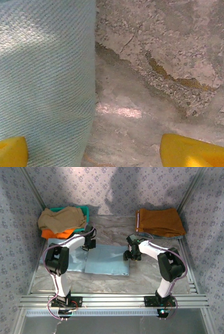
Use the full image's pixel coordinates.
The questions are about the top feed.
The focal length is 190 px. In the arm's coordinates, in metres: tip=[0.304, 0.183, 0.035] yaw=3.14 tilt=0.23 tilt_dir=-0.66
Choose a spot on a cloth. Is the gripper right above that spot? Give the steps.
Cloth: at (8, 53)
Where the gripper would land: (99, 122)
Offset right in the picture ≈ -0.037 m
Offset up in the picture ≈ 0.046 m
Picture right, in the arm's axes = (cos(yaw), sin(yaw)) = (cos(3.14), sin(3.14)) = (-1.000, 0.002)
Picture up, in the arm's axes = (-sin(yaw), cos(yaw)) = (-0.002, -1.000)
Move = offset right × picture right + offset up × picture up = -0.037 × (-1.000, 0.002) + 0.046 × (-0.002, -1.000) = (0.037, -0.046) m
Goal = tip + move = (0.304, 0.183) + (0.037, -0.046) = (0.341, 0.137) m
Distance to move = √(0.037² + (-0.046)²) = 0.059 m
Lined up (within 0.02 m)? 0.059 ≥ 0.02, so no
